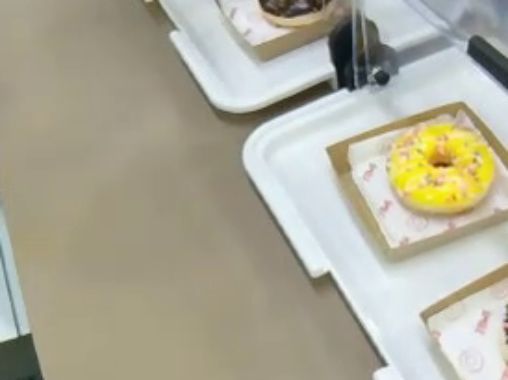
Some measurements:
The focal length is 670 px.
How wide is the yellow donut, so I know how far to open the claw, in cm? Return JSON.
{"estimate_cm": 9.2}
